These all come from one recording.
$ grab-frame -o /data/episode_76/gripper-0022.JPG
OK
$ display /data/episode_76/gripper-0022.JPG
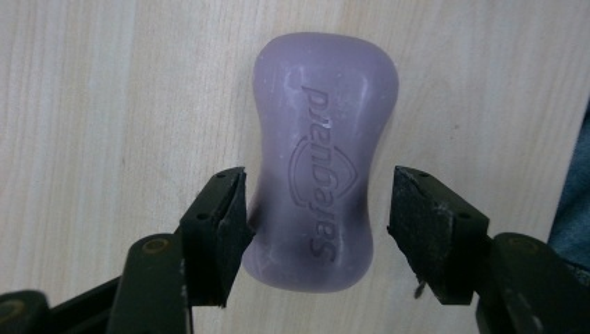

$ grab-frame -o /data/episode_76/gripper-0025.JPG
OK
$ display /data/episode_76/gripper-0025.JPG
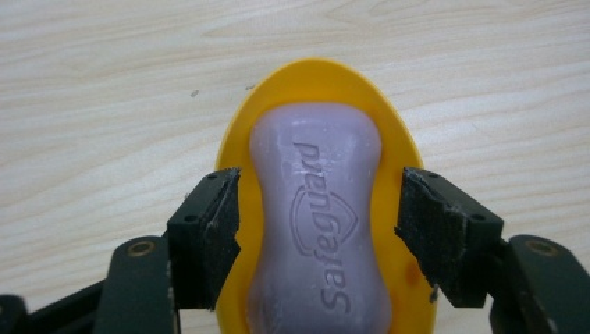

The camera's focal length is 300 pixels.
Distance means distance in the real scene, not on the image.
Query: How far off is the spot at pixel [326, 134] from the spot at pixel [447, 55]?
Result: ~0.116 metres
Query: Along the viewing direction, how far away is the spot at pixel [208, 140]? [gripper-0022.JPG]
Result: ~0.128 metres
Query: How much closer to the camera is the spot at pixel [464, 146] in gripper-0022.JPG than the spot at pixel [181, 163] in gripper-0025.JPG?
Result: 0.034 metres
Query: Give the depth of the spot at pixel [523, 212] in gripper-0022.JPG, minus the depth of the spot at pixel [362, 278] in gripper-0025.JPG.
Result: 0.052 metres
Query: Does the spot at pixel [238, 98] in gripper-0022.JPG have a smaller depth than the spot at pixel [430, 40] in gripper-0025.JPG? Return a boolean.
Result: True
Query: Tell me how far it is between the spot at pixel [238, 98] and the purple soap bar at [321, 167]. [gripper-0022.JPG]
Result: ~0.051 metres
